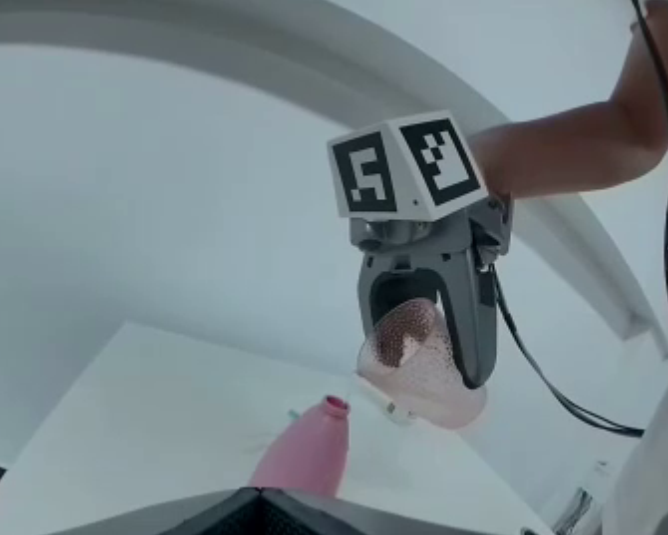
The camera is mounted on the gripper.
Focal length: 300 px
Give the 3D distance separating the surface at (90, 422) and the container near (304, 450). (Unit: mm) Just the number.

258

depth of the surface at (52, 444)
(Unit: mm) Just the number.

182

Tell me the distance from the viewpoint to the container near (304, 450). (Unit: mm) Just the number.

231

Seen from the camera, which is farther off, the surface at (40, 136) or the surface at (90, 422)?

surface at (40, 136)

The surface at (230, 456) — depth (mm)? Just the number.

301

